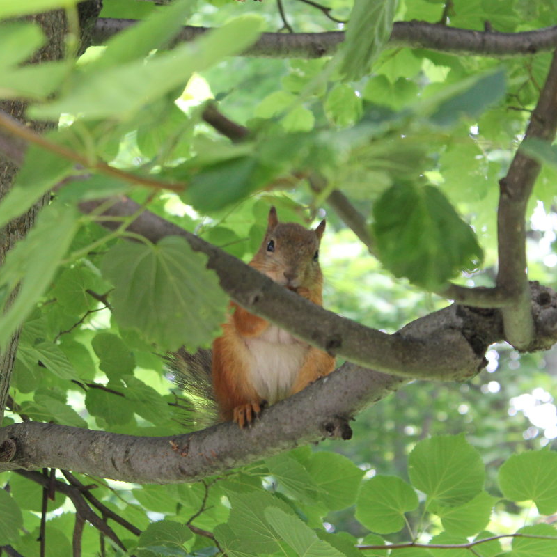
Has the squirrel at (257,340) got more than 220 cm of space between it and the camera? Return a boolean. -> false
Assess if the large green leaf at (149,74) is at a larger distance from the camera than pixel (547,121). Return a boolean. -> false
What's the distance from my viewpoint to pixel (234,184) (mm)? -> 501 mm
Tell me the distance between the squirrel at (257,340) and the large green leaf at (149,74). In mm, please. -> 698 mm
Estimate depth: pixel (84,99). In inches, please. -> 17.9 in
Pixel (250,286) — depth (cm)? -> 61.9 cm
